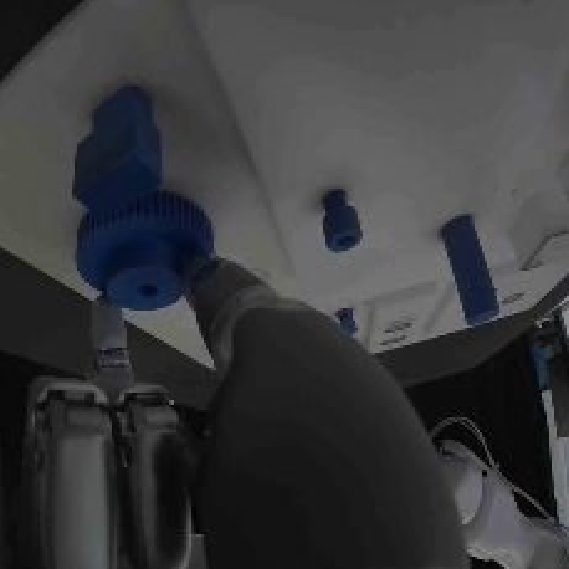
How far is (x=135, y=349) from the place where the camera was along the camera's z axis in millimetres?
249

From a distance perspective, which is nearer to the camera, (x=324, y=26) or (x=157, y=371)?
(x=324, y=26)

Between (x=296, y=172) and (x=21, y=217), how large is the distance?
0.105m

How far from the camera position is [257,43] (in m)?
0.071

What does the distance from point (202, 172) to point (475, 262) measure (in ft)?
0.394

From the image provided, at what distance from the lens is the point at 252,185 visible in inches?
5.04

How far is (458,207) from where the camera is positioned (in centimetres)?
14.3

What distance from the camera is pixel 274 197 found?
0.116 m

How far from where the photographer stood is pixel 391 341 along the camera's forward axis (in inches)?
13.43

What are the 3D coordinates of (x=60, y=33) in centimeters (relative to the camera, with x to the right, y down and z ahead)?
(-5.1, -5.4, 6.3)

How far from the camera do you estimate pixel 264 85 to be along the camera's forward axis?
8.0 cm

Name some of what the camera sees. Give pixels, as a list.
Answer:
- gear (137,244)

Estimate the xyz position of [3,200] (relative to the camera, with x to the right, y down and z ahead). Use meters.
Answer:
(-0.101, -0.030, 0.093)

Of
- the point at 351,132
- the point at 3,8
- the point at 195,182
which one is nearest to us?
the point at 3,8

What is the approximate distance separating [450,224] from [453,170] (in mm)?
34

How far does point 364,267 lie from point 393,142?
7.5 cm

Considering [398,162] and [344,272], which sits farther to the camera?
[344,272]

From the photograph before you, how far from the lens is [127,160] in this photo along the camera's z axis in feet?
0.231
